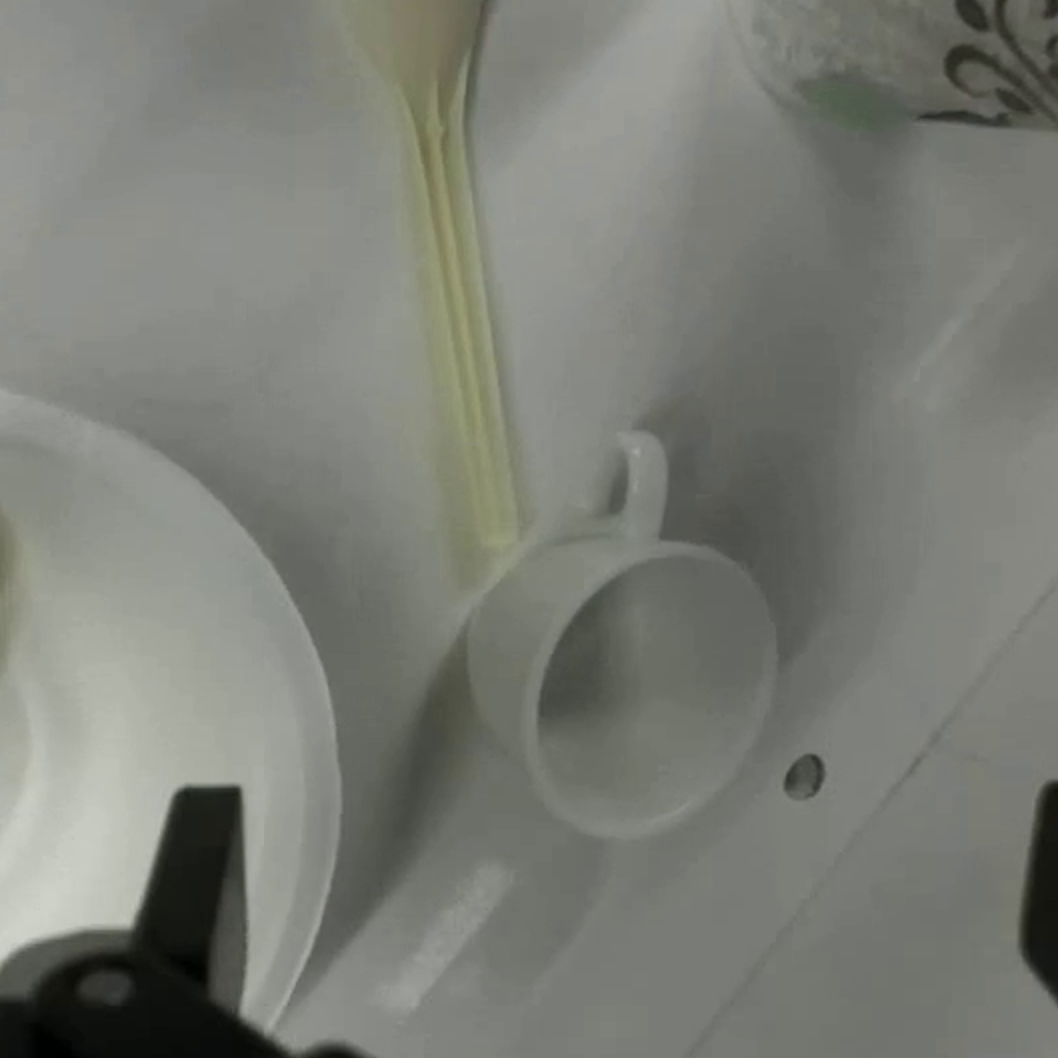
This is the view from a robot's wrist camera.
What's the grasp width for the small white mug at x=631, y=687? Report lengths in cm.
6.1
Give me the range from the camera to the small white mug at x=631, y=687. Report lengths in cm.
32.2
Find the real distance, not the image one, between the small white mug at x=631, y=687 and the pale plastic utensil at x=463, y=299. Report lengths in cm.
9.1
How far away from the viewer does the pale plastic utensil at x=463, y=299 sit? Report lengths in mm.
300
